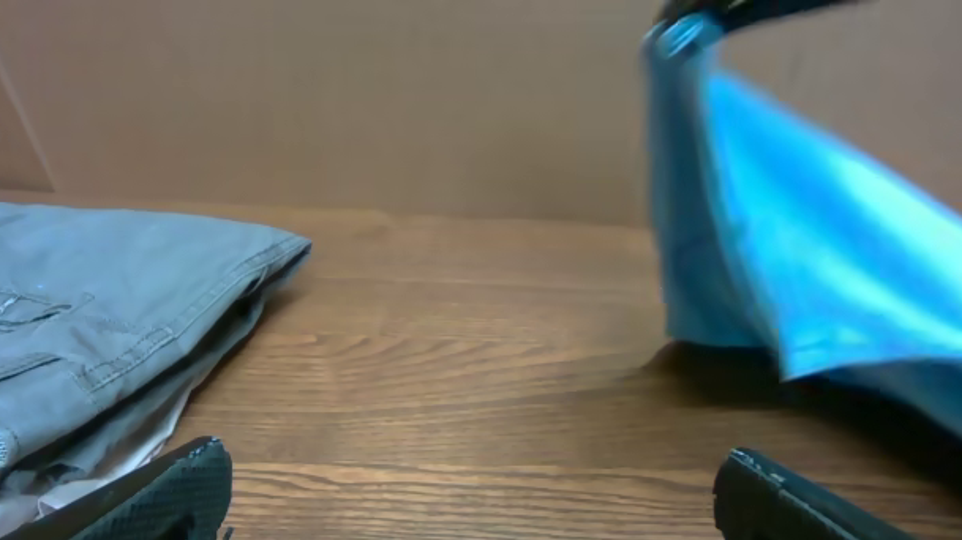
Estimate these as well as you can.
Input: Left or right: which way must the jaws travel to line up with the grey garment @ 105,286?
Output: left
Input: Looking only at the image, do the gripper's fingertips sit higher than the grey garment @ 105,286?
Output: no
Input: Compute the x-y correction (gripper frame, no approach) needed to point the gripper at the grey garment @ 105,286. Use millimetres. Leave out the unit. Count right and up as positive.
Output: [-226, -63]
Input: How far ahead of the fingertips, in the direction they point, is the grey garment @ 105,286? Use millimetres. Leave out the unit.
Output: 204
